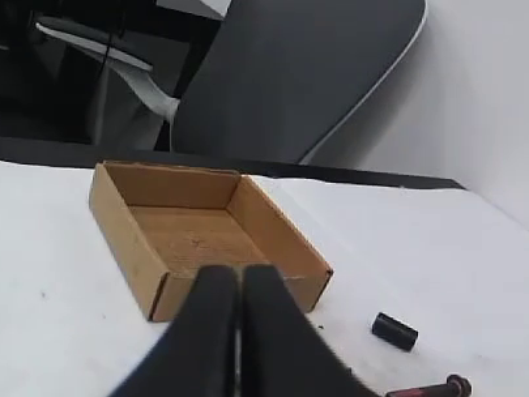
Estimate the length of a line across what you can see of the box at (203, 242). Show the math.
Physical size ≈ 16.7 cm
Edge pixels: (106, 242), (308, 242)
Size in pixels = 308 − 106 = 202 px
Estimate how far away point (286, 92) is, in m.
1.140
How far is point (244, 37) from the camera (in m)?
1.268
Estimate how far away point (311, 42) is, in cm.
113.3
